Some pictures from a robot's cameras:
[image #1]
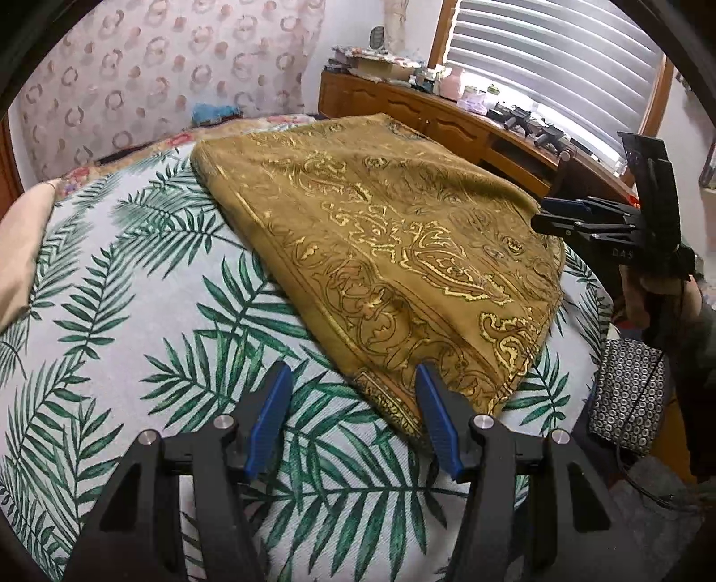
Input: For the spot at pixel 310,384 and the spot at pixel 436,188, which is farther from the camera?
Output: The spot at pixel 436,188.
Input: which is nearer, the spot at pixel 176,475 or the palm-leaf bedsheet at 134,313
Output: The spot at pixel 176,475.
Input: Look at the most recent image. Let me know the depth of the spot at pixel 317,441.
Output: 4.4 inches.
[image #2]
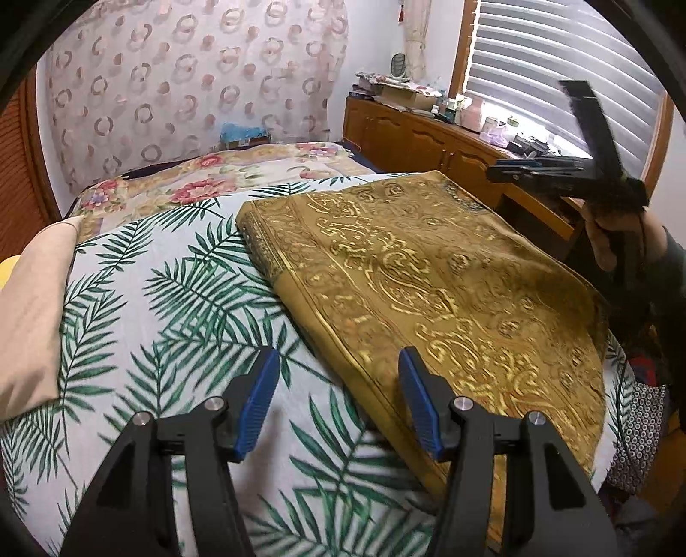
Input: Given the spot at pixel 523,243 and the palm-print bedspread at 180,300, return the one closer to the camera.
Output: The palm-print bedspread at 180,300.
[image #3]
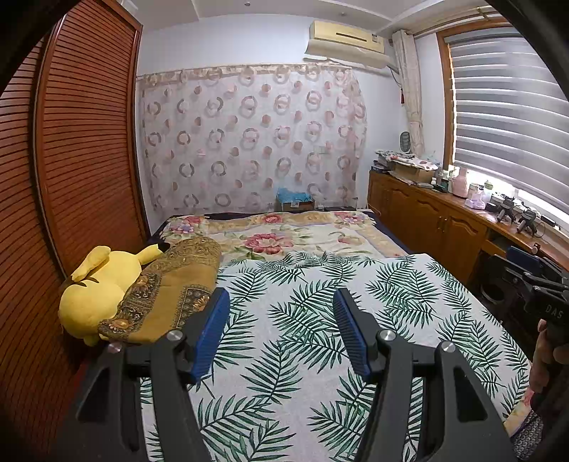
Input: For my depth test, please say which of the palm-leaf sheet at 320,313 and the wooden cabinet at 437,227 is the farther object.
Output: The wooden cabinet.
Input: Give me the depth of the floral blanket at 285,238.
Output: 48.6 inches.
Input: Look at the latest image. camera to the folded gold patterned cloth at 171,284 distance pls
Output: 13.5 inches.
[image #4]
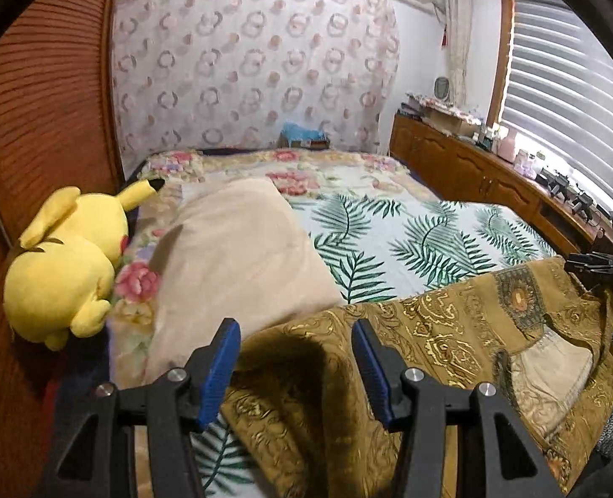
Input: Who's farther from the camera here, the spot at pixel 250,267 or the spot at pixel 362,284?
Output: The spot at pixel 362,284.
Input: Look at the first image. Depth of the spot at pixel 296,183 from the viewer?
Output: 8.8 inches.
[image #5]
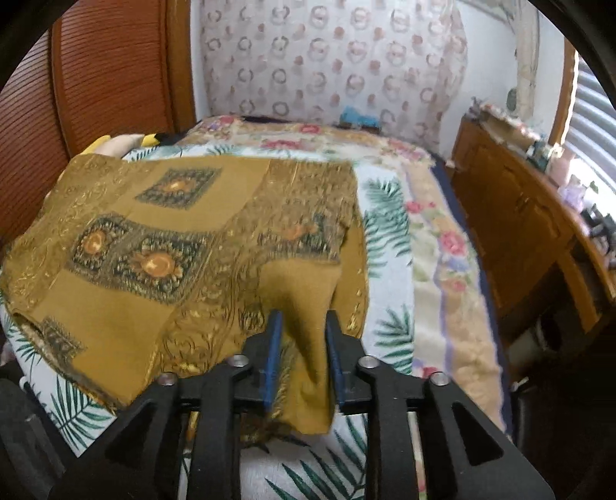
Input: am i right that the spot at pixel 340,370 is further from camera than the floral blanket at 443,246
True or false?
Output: False.
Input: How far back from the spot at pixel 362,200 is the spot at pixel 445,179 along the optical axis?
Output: 27.5 inches.
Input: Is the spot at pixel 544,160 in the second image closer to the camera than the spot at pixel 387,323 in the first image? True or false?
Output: False.
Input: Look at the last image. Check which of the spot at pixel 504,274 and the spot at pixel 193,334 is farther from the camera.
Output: The spot at pixel 504,274.
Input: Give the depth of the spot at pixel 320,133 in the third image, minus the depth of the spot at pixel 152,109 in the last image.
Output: 40.5 inches.
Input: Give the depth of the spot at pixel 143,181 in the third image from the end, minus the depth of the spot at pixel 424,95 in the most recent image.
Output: 16.9 inches.
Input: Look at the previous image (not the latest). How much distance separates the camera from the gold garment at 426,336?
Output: 7.7 inches.
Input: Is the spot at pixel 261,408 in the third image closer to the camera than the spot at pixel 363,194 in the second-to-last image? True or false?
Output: True.
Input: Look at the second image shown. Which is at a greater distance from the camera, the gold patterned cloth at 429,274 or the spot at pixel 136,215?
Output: The spot at pixel 136,215.
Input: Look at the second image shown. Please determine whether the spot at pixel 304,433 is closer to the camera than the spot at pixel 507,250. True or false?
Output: True.
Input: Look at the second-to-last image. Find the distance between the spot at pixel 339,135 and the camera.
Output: 79.7 inches.
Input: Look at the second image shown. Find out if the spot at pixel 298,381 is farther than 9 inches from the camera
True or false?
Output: False.
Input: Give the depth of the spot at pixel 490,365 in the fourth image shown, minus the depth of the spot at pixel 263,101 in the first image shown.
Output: -55.1 inches.
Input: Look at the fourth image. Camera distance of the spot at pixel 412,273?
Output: 10.8 inches.
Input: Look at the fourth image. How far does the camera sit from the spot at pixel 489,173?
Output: 50.1 inches.
